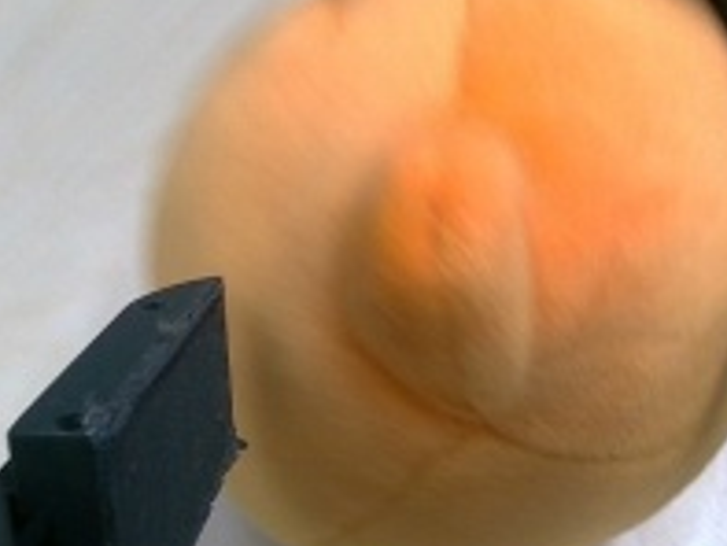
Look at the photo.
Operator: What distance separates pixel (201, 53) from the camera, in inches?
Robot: 12.4 inches
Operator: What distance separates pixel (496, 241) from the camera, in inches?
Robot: 2.9 inches
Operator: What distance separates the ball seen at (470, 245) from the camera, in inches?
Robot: 2.9 inches
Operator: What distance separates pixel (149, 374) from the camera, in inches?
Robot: 2.9 inches
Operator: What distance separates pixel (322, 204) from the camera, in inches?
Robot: 3.4 inches
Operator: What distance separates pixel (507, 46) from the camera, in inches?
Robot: 3.3 inches
